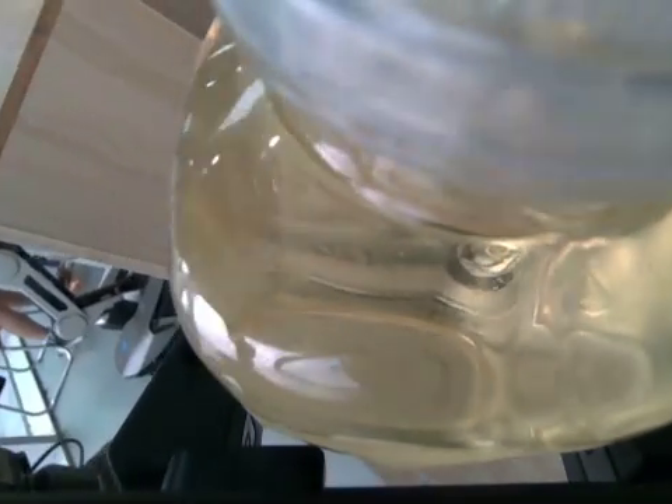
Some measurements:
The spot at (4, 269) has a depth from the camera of 63.8in.
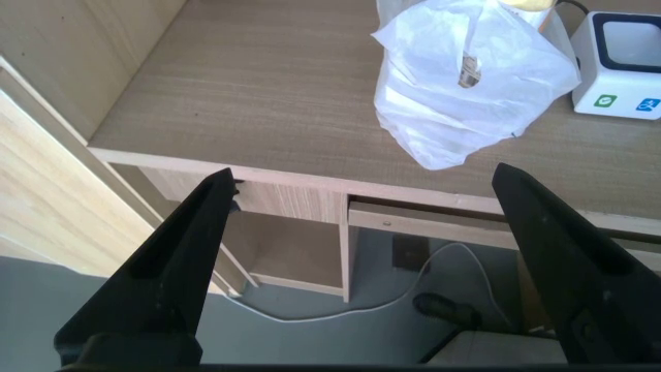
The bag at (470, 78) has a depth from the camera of 11.4in.
